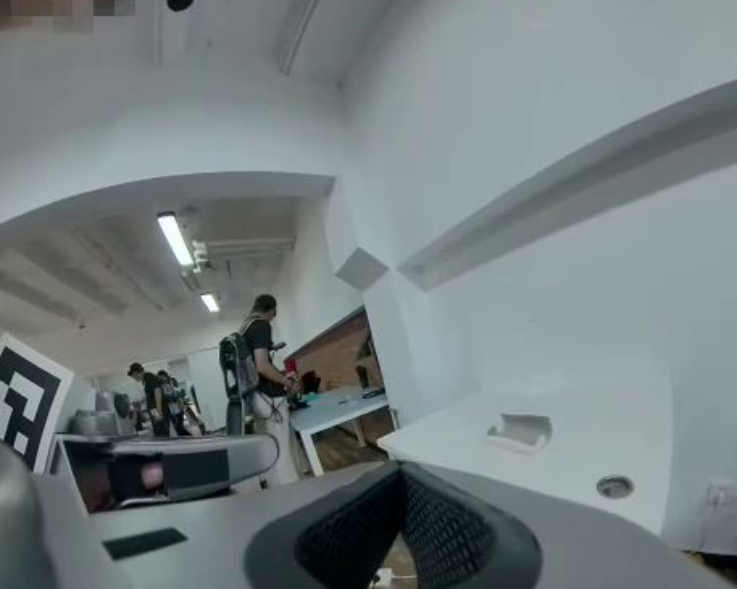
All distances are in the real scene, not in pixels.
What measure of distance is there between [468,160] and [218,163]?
1149mm

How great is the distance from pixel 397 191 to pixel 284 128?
80.9 centimetres

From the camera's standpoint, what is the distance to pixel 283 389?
166.1 centimetres

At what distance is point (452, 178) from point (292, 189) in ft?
3.041

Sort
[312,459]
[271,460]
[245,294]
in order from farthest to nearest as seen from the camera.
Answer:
[245,294] → [312,459] → [271,460]

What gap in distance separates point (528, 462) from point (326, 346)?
8.489ft

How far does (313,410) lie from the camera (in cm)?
163.6

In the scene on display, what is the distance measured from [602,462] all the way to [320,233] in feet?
7.862

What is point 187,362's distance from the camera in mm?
4710

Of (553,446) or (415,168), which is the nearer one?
(553,446)

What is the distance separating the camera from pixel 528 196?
679 millimetres

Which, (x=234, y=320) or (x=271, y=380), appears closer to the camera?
(x=271, y=380)

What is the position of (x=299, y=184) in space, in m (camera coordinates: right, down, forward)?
(-0.393, -0.616, 1.354)

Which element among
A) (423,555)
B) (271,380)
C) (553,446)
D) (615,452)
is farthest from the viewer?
(271,380)

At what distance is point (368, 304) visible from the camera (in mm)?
1440

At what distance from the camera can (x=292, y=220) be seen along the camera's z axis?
3.044m

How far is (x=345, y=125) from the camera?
147.7cm

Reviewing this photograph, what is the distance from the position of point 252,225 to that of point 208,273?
111.5 cm

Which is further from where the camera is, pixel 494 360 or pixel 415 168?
pixel 415 168

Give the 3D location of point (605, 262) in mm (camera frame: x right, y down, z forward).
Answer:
(658, -125, 507)

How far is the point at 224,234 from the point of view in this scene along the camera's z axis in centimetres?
289.4

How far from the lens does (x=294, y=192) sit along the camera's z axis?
1.410 m

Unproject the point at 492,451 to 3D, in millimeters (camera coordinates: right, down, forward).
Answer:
(280, 355, 437)
